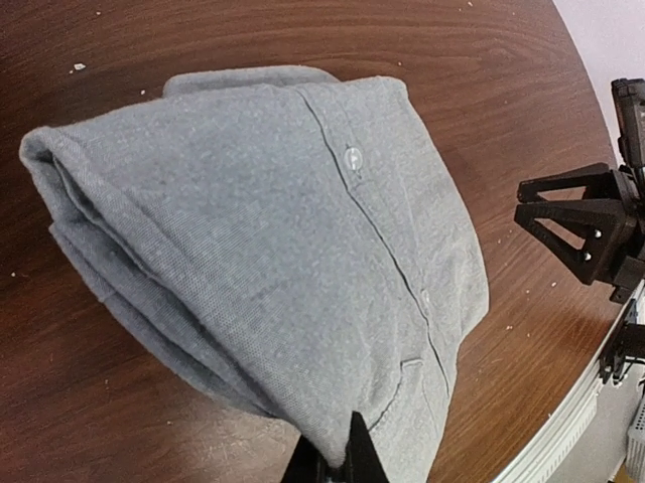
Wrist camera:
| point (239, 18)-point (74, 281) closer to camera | Point (74, 281) |
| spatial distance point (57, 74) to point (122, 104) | 6 centimetres |
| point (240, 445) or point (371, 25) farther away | Point (371, 25) |
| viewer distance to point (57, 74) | 16 centimetres |
